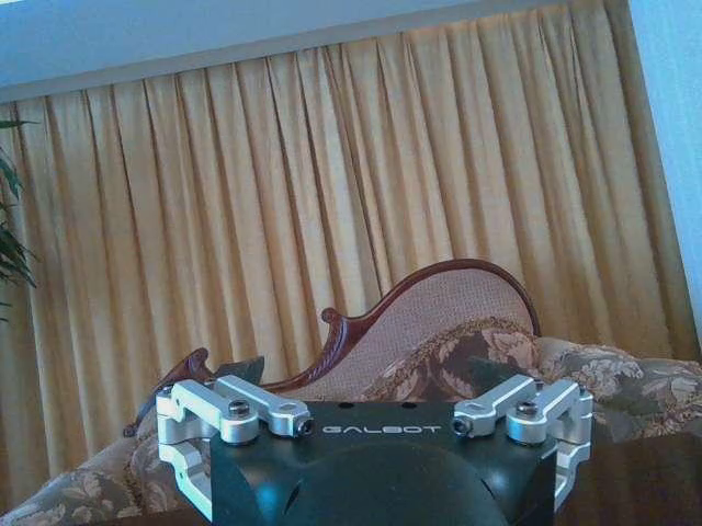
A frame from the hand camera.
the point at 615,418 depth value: 0.90 m
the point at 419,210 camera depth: 2.30 m
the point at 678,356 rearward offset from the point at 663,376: 1.20 m
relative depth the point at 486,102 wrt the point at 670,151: 0.50 m
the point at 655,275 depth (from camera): 2.20 m
